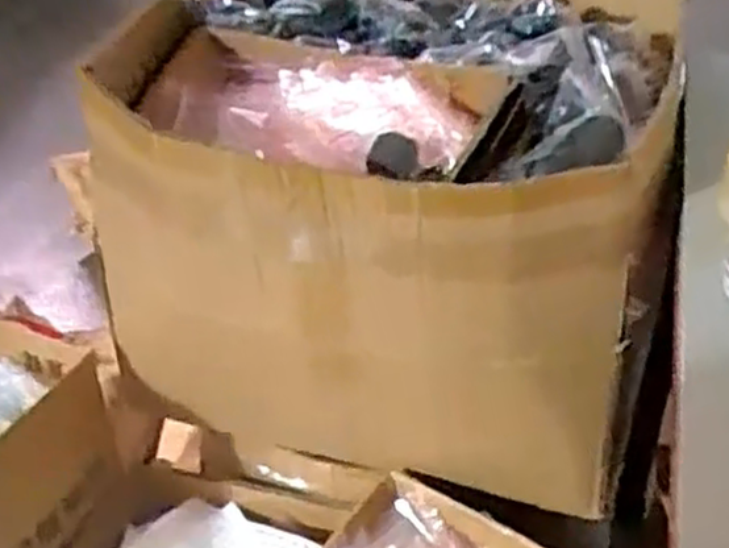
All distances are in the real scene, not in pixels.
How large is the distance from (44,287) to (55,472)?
1284 millimetres

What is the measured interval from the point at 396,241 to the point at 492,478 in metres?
0.338

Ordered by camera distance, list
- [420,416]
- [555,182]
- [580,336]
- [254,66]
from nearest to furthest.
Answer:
[555,182], [580,336], [420,416], [254,66]

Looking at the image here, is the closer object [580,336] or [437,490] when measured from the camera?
[580,336]

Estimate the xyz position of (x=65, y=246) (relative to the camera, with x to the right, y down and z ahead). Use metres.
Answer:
(-0.672, -0.058, 2.274)

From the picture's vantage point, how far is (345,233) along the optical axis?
30.57 inches

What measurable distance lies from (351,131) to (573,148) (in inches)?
8.29

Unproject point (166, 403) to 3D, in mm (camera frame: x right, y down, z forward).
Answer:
(-216, 143, 1085)

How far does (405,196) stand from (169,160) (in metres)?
0.206

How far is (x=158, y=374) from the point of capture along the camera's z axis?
3.474ft

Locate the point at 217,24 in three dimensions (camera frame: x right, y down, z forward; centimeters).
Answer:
(-15.5, -26.4, 107.7)

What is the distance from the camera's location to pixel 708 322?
70.4 centimetres

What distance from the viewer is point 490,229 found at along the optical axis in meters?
0.741

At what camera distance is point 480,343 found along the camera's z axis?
84.4cm

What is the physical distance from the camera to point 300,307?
2.875ft

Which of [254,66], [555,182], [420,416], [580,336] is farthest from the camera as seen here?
[254,66]

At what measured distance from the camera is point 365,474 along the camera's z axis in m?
1.048

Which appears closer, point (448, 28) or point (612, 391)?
point (612, 391)

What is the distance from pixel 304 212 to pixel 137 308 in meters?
0.289

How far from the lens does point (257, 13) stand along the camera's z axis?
41.16 inches

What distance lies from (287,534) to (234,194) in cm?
46.4

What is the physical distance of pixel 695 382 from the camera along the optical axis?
69.1 cm

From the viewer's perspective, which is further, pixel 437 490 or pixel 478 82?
pixel 437 490
